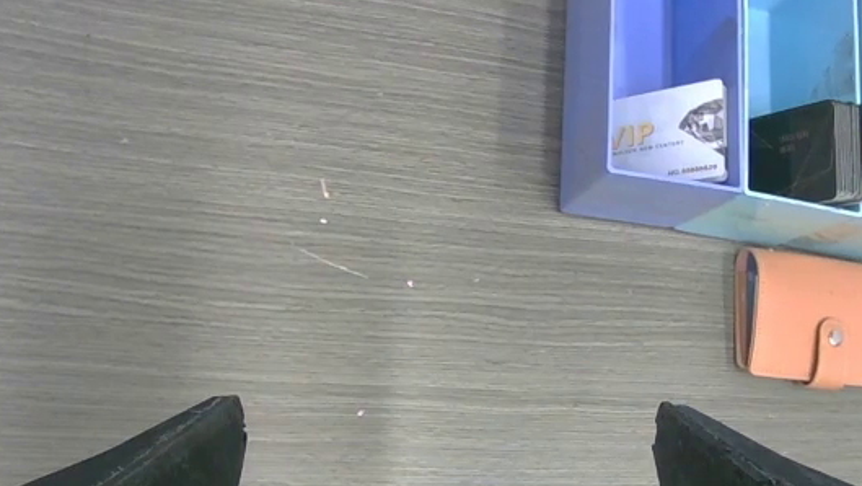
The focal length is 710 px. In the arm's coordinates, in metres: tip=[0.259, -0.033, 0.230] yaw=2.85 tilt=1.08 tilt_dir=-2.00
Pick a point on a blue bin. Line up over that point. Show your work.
Blue bin: pixel (745, 7)
Where the gripper would land: (345, 438)
Error right in the picture ≈ 0.195 m
Error up in the picture ≈ 0.223 m
Picture right, in the arm's axes = (cos(yaw), sin(yaw)) = (cos(2.85), sin(2.85)) = (-0.958, 0.287)
Picture up, in the arm's axes = (-sin(yaw), cos(yaw)) = (-0.287, -0.958)
Move = error right * picture right + error up * picture up = 0.195 * (-0.958, 0.287) + 0.223 * (-0.287, -0.958) = (-0.251, -0.158) m
Target = tip + move = (0.259, -0.033) + (-0.251, -0.158) = (0.008, -0.191) m
Length of the move = sqrt((-0.251)^2 + (-0.158)^2) = 0.297 m
Lined up before moving (within 0.02 m)? 0.297 >= 0.02, so no
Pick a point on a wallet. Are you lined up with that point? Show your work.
Wallet: pixel (817, 325)
Where the gripper would land: (345, 438)
Error right in the picture ≈ 0.274 m
Error up in the picture ≈ 0.068 m
Picture right, in the arm's axes = (cos(yaw), sin(yaw)) = (cos(2.85), sin(2.85)) = (-0.958, 0.287)
Picture up, in the arm's axes = (-sin(yaw), cos(yaw)) = (-0.287, -0.958)
Move = error right * picture right + error up * picture up = 0.274 * (-0.958, 0.287) + 0.068 * (-0.287, -0.958) = (-0.282, 0.013) m
Target = tip + move = (0.259, -0.033) + (-0.282, 0.013) = (-0.023, -0.020) m
Length of the move = sqrt((-0.282)^2 + 0.013^2) = 0.282 m
Lined up (within 0.02 m)? 0.282 >= 0.02, so no
